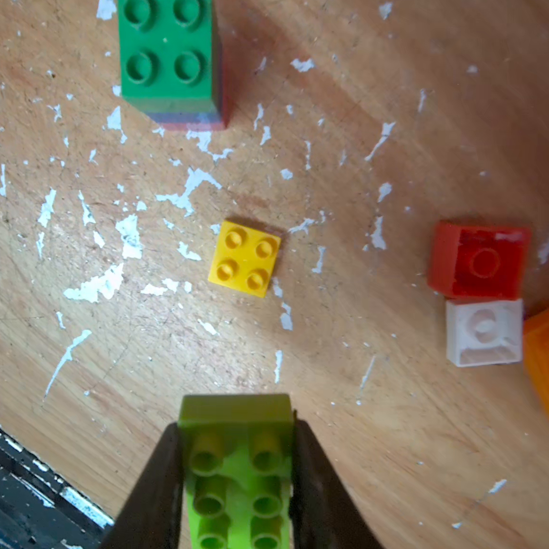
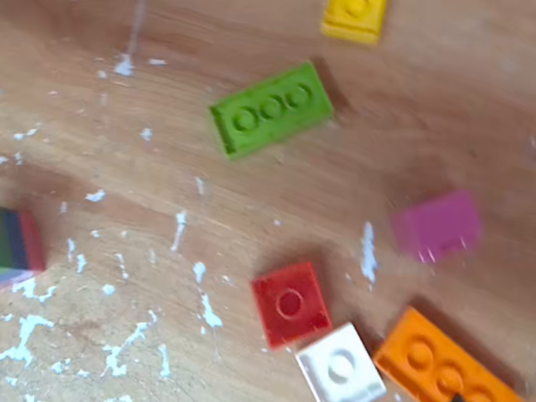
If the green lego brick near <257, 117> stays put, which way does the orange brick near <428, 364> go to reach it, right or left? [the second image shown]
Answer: Left
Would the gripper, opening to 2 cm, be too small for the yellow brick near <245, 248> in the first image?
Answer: Yes
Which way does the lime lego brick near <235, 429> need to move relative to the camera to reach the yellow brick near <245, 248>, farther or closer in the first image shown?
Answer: Farther
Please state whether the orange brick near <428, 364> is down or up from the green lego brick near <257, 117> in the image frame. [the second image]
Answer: Down
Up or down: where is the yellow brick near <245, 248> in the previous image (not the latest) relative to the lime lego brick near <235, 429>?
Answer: Up
